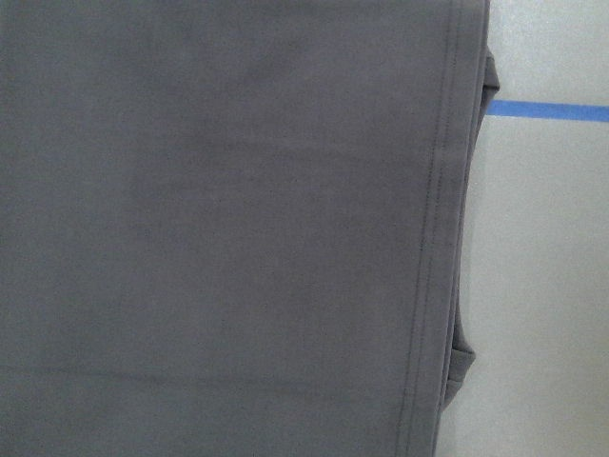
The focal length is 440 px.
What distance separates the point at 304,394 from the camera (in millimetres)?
277

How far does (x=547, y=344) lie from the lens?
0.267m

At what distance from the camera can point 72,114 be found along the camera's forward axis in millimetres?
308

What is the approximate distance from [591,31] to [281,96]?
7.96 inches

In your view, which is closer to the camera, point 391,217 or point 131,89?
point 391,217

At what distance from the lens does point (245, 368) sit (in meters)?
0.282

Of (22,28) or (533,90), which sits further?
(22,28)

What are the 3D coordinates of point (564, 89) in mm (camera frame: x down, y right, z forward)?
(-87, 164, 278)

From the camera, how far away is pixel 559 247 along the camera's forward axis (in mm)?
271

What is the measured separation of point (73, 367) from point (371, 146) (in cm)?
24.5

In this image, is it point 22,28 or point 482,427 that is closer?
point 482,427

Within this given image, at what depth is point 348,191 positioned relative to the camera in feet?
0.928

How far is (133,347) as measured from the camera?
0.290 m

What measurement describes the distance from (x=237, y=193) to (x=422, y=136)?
12.5 centimetres

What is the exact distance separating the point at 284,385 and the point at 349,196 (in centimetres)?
12.7

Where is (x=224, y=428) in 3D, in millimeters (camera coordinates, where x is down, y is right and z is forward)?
(129, -52, 280)

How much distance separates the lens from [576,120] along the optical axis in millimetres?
276

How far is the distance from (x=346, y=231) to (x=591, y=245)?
5.88 inches

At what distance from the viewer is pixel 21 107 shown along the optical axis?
312 millimetres

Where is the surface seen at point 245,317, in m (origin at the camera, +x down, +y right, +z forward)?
(0.058, -0.039, 0.284)

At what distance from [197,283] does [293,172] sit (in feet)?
0.315
